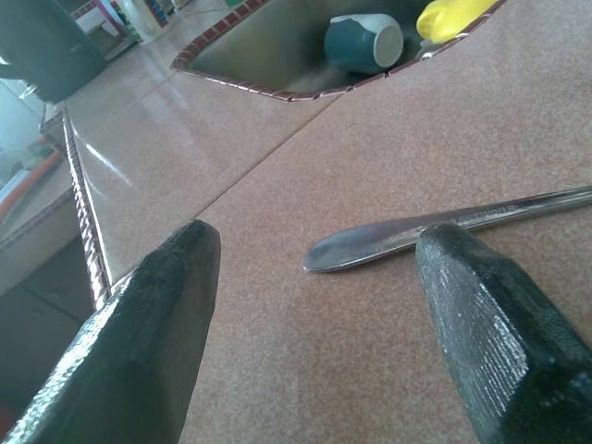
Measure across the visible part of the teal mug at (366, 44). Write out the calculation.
Actual size ≈ 11.1 cm
Edges: (325, 44), (402, 44)
Size in the image = 402 − 325 = 77 px
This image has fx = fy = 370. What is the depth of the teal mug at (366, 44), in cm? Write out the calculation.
Distance from the camera = focal length × actual size ÷ size in the image = 370 × 11.1 ÷ 77 = 53.3 cm
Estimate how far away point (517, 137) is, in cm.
12.4
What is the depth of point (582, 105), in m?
0.12
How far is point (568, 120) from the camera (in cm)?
11.9
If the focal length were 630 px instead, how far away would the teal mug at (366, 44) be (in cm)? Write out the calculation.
Distance from the camera = focal length × actual size ÷ size in the image = 630 × 11.1 ÷ 77 = 90.8 cm
